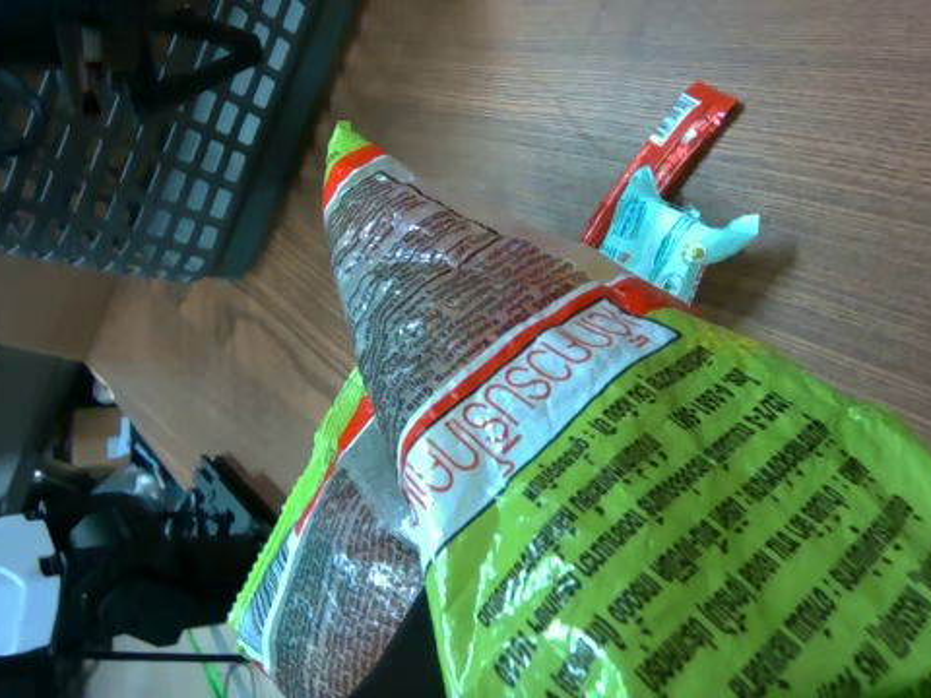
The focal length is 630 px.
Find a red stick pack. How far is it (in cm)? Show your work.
Location: (703, 107)
Opposite edges: (638, 155), (679, 184)
Apparent size = sqrt((679 - 638)^2 + (184 - 155)^2) = 50 px
Real size ≈ 2.9 cm
Depth = focal length * real size / apparent size = 630 * 2.9 / 50 = 36.5 cm
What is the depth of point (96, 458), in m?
2.120
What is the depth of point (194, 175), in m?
0.545
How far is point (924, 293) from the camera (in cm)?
26.8
